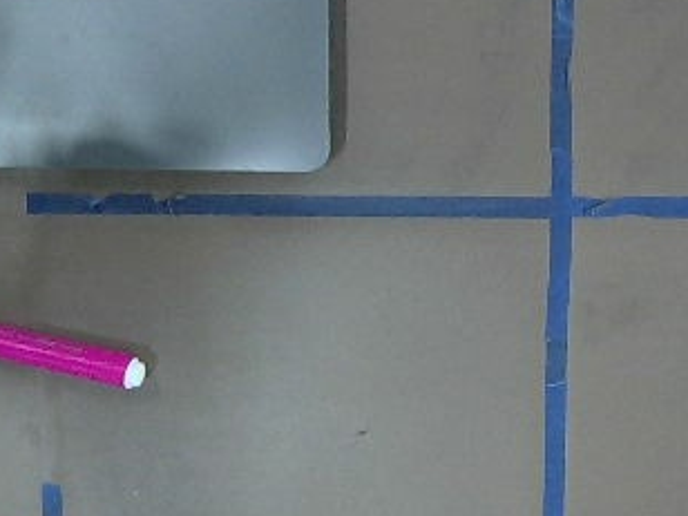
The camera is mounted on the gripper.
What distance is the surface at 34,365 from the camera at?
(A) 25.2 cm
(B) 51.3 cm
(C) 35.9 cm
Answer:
B
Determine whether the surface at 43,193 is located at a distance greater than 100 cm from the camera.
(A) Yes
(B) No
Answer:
B
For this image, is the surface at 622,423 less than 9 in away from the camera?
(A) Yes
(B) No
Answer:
B
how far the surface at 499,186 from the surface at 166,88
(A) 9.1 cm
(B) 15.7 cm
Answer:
B
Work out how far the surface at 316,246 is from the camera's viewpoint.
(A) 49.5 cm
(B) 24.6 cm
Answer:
A
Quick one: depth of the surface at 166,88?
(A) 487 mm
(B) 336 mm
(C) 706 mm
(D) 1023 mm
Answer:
A
